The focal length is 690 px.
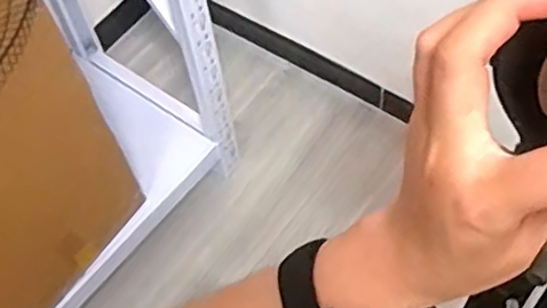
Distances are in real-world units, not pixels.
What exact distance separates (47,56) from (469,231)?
0.68 meters

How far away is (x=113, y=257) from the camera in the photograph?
1.22m

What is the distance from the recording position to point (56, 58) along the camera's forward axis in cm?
85.1

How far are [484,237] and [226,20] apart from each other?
1222 mm

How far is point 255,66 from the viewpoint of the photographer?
1.62 m

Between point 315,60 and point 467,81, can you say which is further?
point 315,60

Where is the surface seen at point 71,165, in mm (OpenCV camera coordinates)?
(-294, 18, 1010)

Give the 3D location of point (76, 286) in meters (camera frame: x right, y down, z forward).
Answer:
(-0.335, 0.226, 1.160)

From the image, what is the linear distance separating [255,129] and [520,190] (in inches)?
49.49

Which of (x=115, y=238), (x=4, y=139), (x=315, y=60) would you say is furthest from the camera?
(x=315, y=60)

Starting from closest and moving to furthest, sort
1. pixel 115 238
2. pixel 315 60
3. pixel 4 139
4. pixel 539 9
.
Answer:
pixel 539 9 < pixel 4 139 < pixel 115 238 < pixel 315 60

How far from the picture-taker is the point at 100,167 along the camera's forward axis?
1.06m

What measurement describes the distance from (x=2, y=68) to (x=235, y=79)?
0.91 meters

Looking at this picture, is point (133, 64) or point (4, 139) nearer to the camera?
point (4, 139)

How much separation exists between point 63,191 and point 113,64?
0.56 metres

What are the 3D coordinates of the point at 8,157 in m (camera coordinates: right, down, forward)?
(-0.344, 0.006, 0.902)

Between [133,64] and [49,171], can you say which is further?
[133,64]

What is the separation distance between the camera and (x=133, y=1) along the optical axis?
164.8cm

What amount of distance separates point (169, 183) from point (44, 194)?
0.31m

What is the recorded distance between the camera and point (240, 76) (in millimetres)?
1602

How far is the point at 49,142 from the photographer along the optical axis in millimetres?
949

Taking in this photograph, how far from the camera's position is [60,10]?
1356 mm

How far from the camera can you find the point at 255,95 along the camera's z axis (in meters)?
1.58
